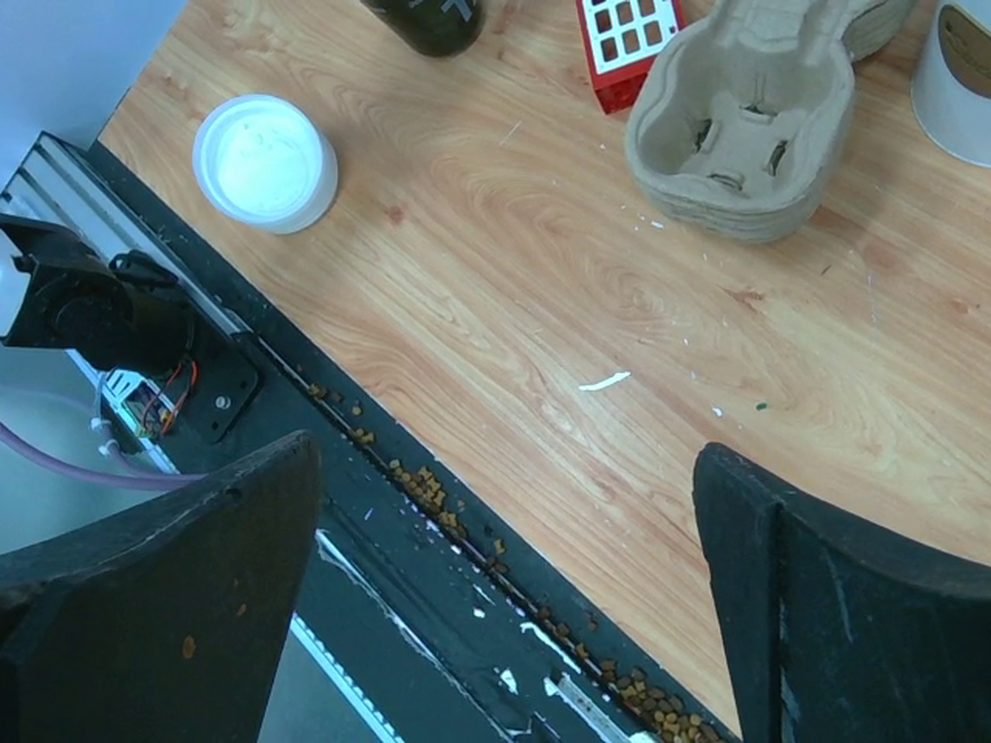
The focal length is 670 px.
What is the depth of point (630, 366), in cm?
41.7
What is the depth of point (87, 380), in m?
0.585
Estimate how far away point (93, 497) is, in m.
0.562
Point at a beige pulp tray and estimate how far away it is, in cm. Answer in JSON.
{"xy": [737, 127], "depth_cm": 37.8}
